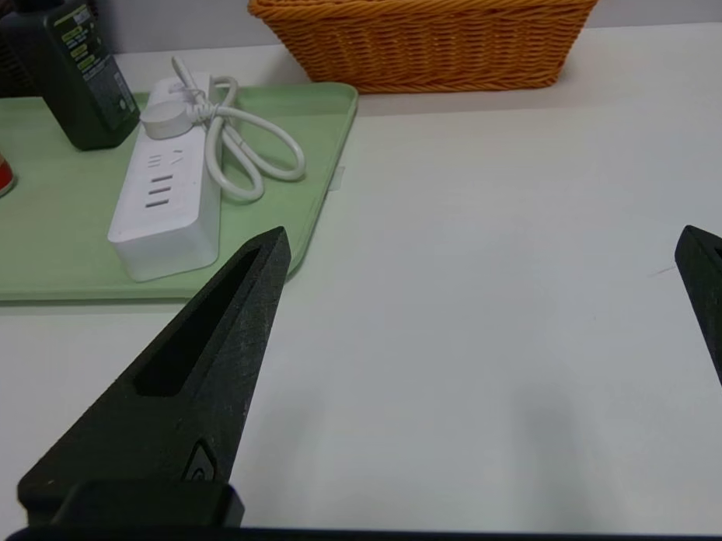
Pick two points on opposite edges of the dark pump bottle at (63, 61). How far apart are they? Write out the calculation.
Real size ≈ 6.0 cm
Edges: (31, 78), (103, 41)
Size in pixels = sqrt((103 - 31)^2 + (78 - 41)^2) = 81 px
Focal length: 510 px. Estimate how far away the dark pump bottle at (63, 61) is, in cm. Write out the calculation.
Depth = focal length * real size / size in pixels = 510 * 6.0 / 81 = 37.8 cm
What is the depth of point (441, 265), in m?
0.283
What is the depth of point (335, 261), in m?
0.291
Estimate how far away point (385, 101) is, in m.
0.451
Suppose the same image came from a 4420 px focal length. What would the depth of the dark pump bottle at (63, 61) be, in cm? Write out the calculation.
Depth = focal length * real size / size in pixels = 4420 * 6.0 / 81 = 327.4 cm
